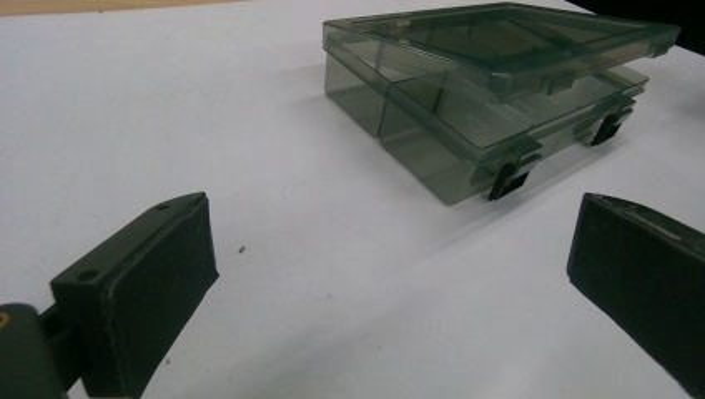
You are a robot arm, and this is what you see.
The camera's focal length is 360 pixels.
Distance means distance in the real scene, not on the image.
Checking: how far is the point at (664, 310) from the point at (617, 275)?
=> 11 mm.
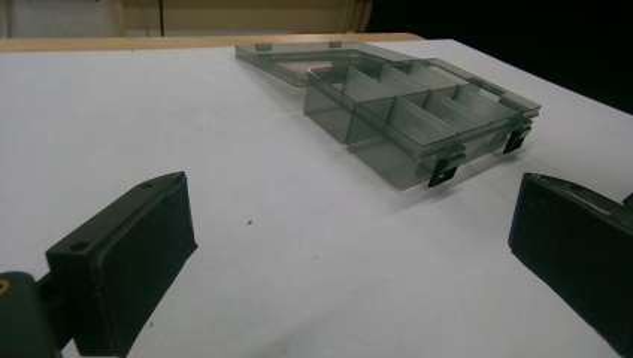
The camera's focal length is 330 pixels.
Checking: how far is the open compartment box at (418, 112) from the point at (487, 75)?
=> 341 mm.
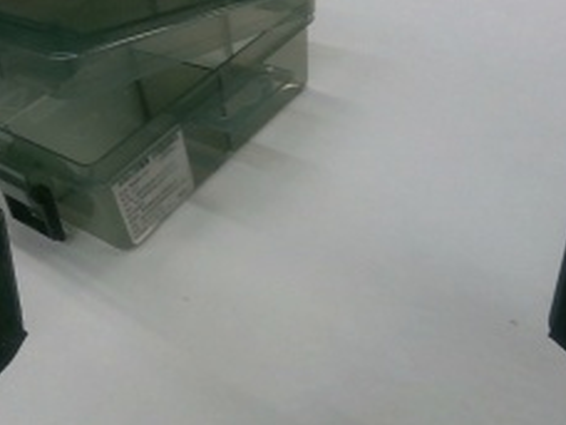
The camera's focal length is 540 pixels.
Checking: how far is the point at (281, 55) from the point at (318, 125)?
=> 34 mm.
